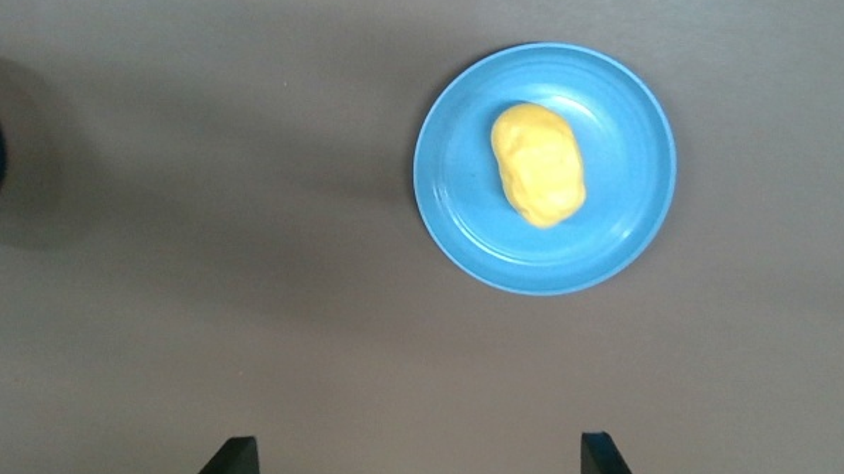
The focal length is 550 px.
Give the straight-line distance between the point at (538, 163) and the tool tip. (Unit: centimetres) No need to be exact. 26 centimetres.
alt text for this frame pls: A smooth yellow lump sits on a round blue plate on a plain grey-brown surface.
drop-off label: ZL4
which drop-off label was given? ZL4
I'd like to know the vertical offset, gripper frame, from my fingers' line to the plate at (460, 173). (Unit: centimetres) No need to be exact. Up 8 centimetres.
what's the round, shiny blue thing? a blue plate
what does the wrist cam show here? A top-down view of a plain grey-brown surface with a yellow lump on a round blue plate, and dark gripper tips at the bottom edge.
